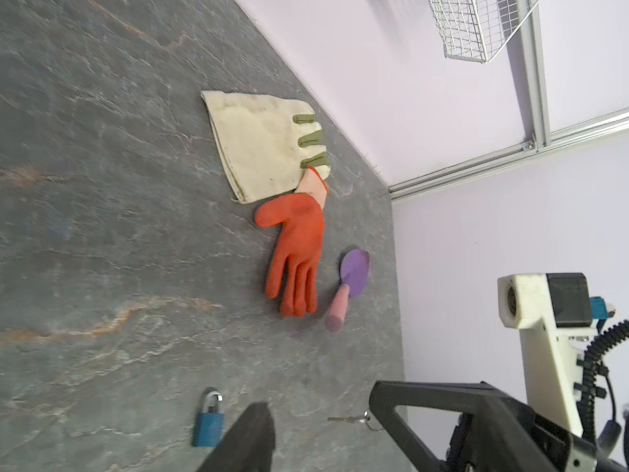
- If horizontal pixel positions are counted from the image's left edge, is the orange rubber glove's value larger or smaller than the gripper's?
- smaller
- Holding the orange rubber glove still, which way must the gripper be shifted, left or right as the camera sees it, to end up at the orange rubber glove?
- left
